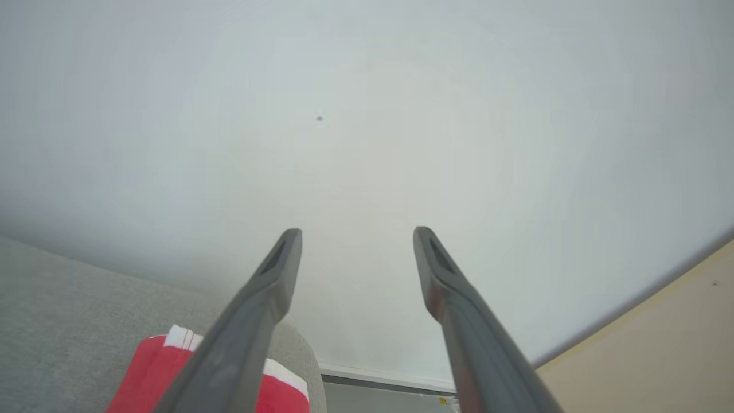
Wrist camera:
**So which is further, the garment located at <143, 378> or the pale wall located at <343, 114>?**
That's the pale wall.

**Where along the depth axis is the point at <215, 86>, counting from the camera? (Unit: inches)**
About 11.1 inches from the camera.

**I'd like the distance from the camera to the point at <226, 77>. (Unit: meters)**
I'd estimate 0.280 meters.

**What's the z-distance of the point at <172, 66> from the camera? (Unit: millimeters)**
Estimated at 267 millimeters.

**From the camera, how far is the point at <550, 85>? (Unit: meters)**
I'd say 0.334 meters.

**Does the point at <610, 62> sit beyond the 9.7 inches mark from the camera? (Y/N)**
Y.

